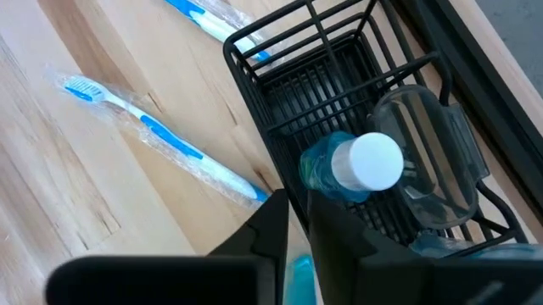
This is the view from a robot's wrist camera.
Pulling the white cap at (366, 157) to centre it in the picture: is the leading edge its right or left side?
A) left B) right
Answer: A)
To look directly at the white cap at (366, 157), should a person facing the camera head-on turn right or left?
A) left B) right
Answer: A)
